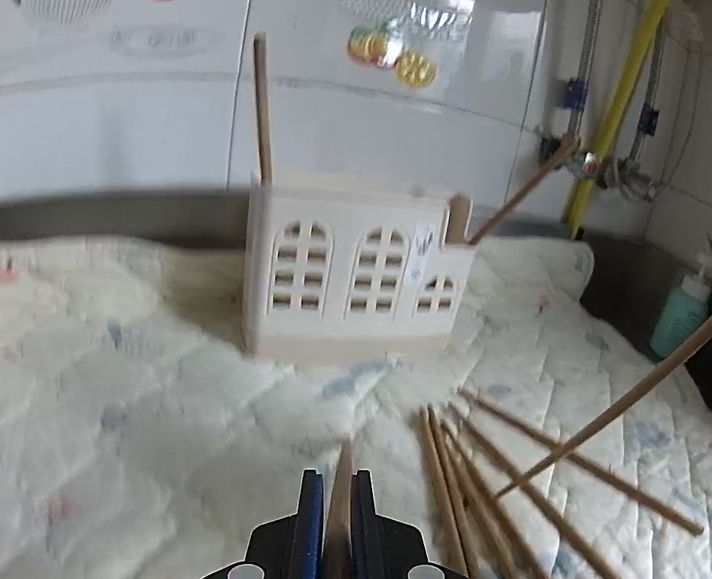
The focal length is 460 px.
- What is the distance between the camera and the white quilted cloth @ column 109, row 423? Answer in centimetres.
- approx. 26.5 cm
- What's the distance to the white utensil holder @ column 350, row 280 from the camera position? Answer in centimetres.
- approx. 35.8 cm
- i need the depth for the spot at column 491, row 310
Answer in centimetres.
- approx. 53.9 cm
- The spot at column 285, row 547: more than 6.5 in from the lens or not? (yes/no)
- no
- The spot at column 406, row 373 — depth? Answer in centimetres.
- approx. 38.4 cm
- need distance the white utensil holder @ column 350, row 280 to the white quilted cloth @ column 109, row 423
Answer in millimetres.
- approx. 205 mm
